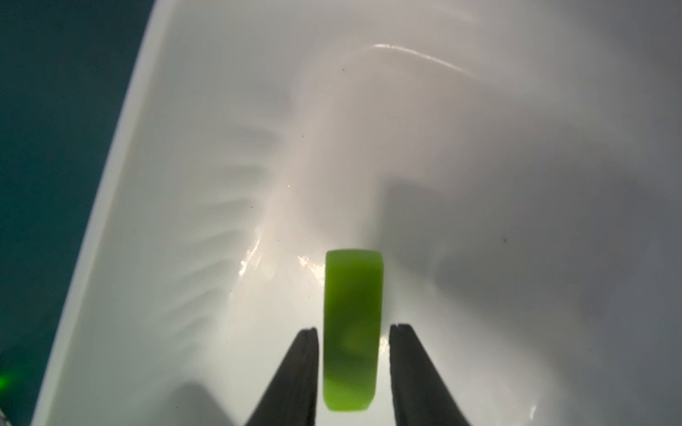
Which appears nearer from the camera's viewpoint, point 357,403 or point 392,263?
point 357,403

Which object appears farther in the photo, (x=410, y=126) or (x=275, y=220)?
(x=275, y=220)

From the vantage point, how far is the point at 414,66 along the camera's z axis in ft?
0.33

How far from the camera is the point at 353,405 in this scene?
97 millimetres

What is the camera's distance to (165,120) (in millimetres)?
73

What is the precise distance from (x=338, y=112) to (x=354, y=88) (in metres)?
0.01

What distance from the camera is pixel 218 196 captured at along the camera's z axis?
10.2 centimetres

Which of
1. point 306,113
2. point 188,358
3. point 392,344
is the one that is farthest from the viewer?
point 188,358

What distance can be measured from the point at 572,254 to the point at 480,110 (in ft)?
0.19

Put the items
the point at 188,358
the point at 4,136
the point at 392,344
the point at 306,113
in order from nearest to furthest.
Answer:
the point at 392,344 → the point at 306,113 → the point at 188,358 → the point at 4,136

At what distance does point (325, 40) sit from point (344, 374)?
0.10 metres

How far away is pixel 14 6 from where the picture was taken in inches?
6.42

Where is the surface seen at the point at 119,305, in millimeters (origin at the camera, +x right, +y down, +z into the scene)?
(-68, 26, 93)

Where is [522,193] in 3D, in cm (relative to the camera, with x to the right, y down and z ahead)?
(6.5, -0.7, 10.2)

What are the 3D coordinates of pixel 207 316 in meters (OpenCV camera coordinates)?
(-0.063, 0.045, 0.143)

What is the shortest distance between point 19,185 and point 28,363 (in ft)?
0.36

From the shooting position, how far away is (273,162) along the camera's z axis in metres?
0.12

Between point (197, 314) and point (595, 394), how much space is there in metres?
0.16

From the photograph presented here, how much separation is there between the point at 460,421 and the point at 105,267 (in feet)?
0.31

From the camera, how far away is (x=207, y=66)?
2.87 inches

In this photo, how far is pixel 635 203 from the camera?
0.09 meters

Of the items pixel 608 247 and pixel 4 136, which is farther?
pixel 4 136

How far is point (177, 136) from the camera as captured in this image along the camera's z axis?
78mm
